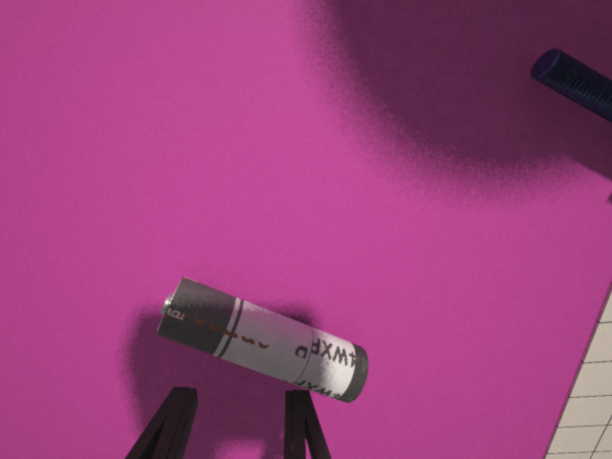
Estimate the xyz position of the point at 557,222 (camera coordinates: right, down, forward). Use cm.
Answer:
(5.5, -0.2, 7.7)

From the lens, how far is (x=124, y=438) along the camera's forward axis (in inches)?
4.59

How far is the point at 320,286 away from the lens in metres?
0.085

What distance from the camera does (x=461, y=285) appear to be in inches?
3.35

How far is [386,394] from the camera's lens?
105mm

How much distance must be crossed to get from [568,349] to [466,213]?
0.055m

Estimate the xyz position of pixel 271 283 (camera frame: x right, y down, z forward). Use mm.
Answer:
(-9, 13, 85)

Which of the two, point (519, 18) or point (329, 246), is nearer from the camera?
point (519, 18)

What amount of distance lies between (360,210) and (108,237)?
0.058 metres

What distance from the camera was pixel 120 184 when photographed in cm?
7.1

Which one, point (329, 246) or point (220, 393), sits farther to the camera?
point (220, 393)

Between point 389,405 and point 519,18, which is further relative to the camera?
point 389,405

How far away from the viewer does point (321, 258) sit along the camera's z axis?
0.081m

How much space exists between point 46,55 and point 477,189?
0.284 ft

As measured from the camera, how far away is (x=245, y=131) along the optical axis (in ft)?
0.218

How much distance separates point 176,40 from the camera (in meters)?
0.059

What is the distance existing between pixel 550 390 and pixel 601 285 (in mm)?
39

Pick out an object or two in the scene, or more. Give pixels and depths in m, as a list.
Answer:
- battery [263, 340]: 0.077 m
